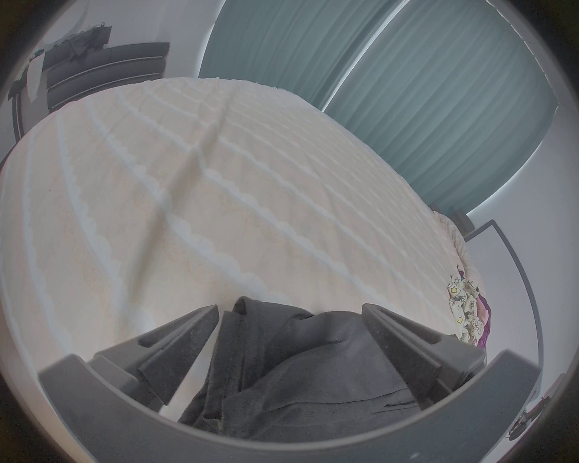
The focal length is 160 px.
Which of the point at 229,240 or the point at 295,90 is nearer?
the point at 229,240

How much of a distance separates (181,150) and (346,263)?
274mm

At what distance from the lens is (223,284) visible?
0.394 feet

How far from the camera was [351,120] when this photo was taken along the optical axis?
3.775 ft

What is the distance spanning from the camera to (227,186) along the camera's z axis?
17.8cm

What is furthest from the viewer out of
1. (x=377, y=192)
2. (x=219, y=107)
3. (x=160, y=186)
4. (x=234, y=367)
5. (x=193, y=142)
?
(x=377, y=192)

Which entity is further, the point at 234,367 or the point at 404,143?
the point at 404,143

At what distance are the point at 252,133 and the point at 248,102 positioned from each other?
0.238m

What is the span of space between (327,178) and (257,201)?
19.1cm

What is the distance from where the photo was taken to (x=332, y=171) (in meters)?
0.353

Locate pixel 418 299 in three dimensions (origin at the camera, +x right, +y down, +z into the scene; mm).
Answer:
(267, 140, 250)

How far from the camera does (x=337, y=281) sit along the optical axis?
0.585 ft

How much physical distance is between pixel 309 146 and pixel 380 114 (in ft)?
4.053

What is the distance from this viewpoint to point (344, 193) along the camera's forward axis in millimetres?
317

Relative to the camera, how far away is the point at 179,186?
0.453 ft

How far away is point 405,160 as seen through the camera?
3.804 ft

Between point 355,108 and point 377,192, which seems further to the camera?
point 355,108

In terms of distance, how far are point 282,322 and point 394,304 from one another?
0.200 metres

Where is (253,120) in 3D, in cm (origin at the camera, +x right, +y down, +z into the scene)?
(-8.7, -26.7, 32.3)

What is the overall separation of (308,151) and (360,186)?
0.167 meters

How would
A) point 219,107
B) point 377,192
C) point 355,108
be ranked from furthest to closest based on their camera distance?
point 355,108 > point 377,192 > point 219,107

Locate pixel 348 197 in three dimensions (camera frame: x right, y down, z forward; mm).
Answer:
(124, -71, 313)

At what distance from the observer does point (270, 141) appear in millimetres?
294
